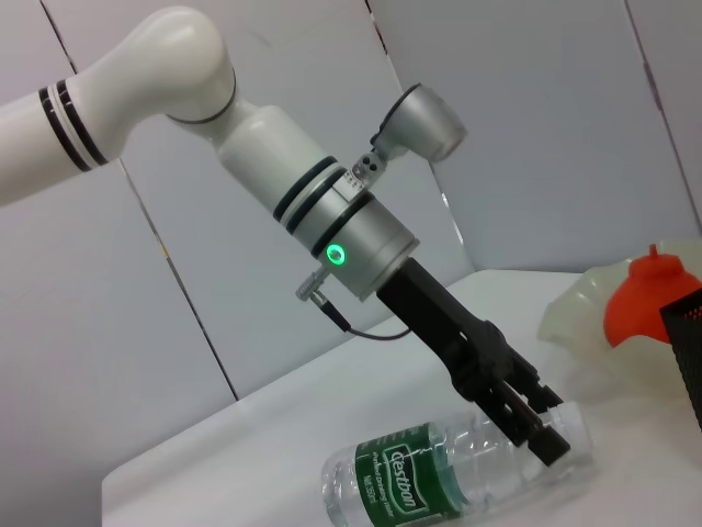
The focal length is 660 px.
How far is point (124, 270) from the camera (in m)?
0.835
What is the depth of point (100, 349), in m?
0.828
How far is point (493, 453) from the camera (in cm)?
42.0
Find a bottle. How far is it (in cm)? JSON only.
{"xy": [432, 472], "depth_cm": 41.3}
